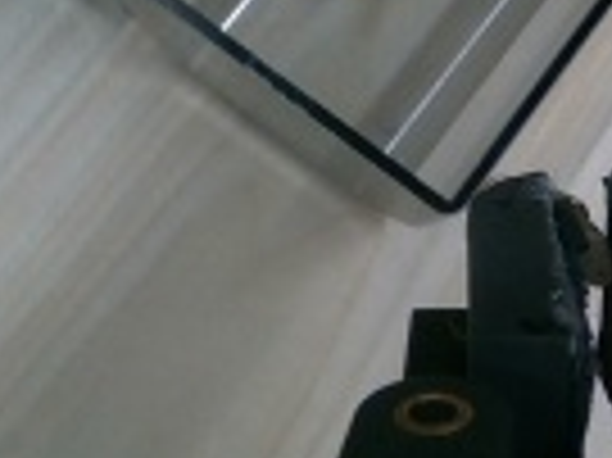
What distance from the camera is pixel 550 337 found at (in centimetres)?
7.7

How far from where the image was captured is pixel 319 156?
0.182 metres

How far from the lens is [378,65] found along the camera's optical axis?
18.5cm

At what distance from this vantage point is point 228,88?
0.176 metres

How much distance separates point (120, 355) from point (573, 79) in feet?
0.321

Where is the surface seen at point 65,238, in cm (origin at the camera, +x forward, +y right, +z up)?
(18.2, -4.0, -0.1)

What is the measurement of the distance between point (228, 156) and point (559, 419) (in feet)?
0.376

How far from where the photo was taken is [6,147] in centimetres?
18.3

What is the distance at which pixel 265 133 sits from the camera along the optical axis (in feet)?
0.603

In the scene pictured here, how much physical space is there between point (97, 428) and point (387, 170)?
0.244 ft

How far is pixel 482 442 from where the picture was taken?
0.068 meters

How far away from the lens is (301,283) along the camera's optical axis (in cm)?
18.2

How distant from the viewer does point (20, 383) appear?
0.179 metres

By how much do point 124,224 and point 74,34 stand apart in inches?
1.39

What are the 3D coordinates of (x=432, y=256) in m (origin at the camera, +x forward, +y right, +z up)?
(0.183, 0.024, -0.005)

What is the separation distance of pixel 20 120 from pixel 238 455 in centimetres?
7.0

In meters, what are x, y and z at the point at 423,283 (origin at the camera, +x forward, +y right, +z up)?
(0.182, 0.022, -0.010)
